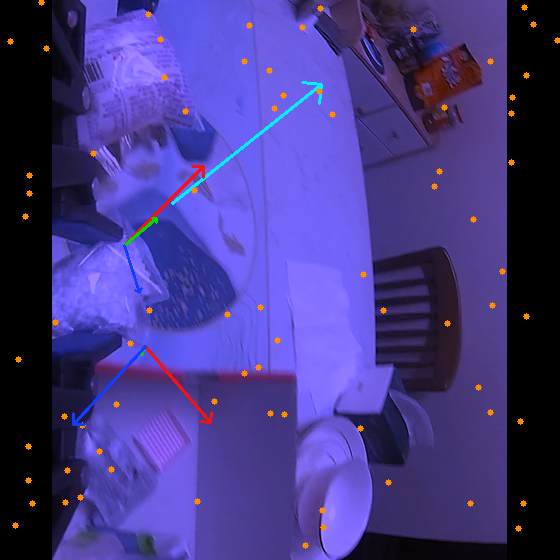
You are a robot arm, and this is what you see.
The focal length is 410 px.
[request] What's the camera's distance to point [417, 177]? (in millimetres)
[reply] Around 1388 millimeters
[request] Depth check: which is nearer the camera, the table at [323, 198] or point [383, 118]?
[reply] The table at [323, 198]
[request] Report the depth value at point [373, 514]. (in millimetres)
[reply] Around 1258 millimeters
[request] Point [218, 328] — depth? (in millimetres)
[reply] Around 415 millimeters
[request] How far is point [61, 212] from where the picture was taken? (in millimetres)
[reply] Around 91 millimeters
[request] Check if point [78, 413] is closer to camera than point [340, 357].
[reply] Yes
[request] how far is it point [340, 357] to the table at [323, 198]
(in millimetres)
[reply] Around 244 millimeters
